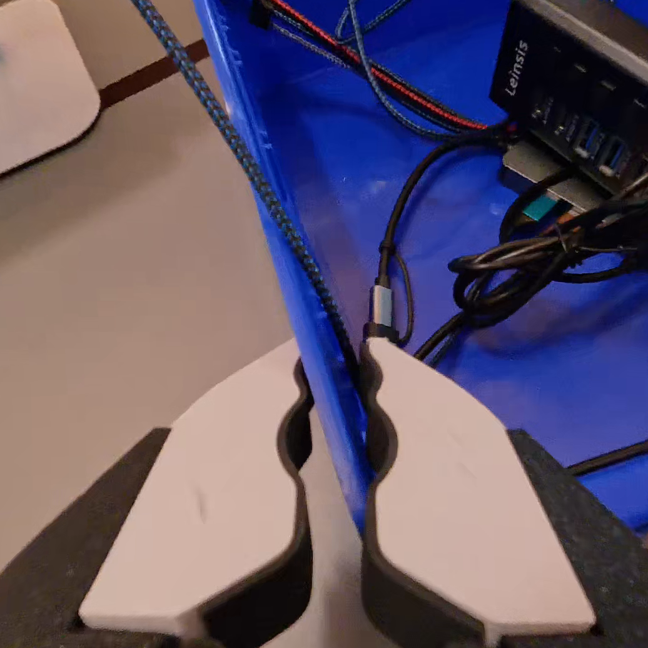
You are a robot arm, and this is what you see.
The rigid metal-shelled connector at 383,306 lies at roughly 21 centimetres from the camera.
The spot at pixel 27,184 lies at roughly 31 centimetres from the camera.
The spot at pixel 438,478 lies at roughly 8 centimetres from the camera.
